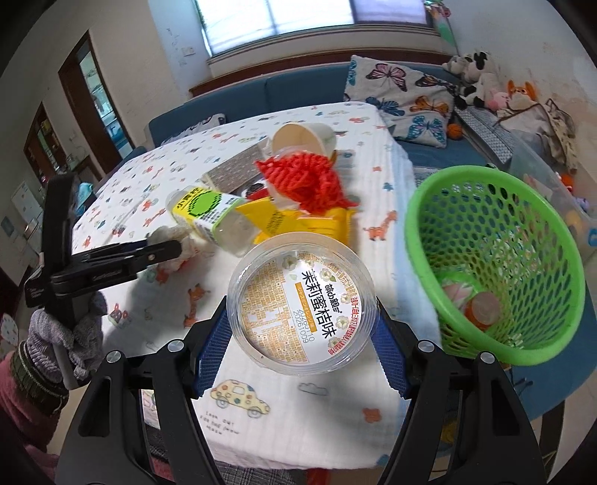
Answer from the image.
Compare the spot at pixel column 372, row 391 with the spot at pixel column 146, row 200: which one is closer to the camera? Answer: The spot at pixel column 372, row 391 is nearer.
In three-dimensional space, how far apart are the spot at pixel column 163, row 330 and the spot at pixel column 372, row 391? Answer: Looks like 20.6 cm.
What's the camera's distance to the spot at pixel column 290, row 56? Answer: It's roughly 147.3 cm from the lens.
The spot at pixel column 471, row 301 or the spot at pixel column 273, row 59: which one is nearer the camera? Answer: That's the spot at pixel column 471, row 301.
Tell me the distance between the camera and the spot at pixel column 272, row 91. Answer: The spot at pixel column 272, row 91 sits about 115.3 cm away.
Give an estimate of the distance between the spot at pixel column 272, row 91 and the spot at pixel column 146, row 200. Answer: About 110.3 cm, straight-line.
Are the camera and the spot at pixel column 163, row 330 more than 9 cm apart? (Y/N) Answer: Y.
